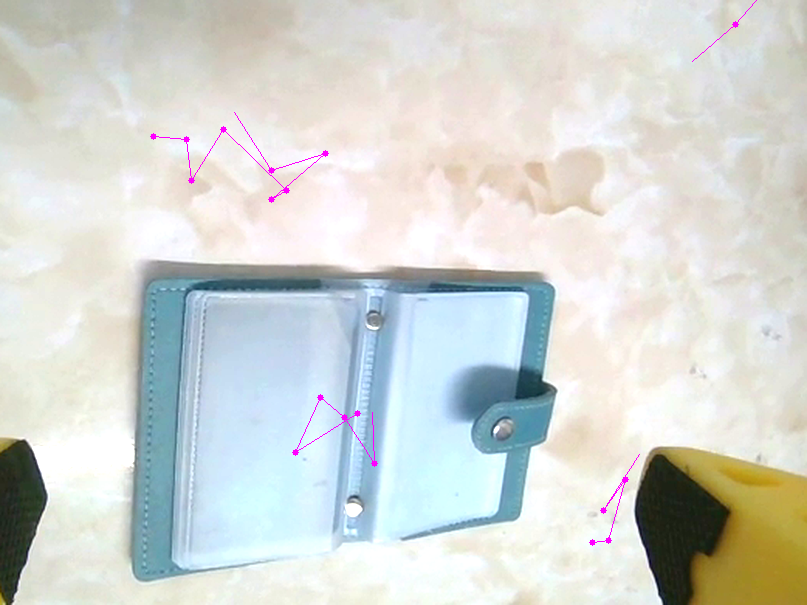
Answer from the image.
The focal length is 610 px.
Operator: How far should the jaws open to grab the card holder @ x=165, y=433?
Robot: 10.0 cm
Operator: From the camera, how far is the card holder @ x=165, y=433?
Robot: 19.5 cm
